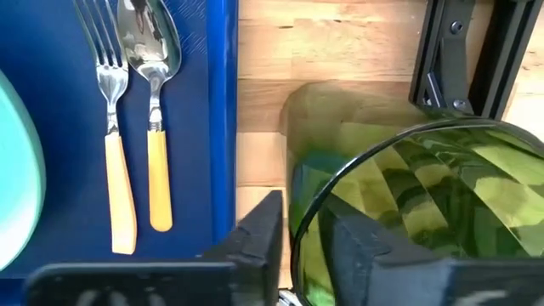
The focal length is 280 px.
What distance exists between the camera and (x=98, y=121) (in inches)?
8.45

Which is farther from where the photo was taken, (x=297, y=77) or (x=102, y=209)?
(x=102, y=209)

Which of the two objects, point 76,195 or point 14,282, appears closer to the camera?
point 76,195

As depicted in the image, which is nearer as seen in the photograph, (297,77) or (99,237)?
(297,77)

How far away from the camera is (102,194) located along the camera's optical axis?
0.239 meters

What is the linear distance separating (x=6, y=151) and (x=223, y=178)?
16.4 cm

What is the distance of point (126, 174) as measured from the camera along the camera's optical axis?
22.7 cm

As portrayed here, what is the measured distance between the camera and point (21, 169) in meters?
0.193

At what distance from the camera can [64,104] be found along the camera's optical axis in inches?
8.16

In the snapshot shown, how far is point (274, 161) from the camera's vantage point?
0.813 ft

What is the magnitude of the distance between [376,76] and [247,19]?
0.112m

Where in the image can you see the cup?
[408,212]

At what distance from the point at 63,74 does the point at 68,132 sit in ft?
0.147

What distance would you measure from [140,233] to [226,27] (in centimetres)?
19.8

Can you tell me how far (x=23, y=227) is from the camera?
0.671ft

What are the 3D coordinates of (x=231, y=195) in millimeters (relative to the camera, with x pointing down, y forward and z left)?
(35, 236, 38)

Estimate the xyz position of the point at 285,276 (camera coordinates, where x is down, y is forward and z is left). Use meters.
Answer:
(0.136, 0.305, -0.010)

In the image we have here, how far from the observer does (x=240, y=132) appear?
231mm
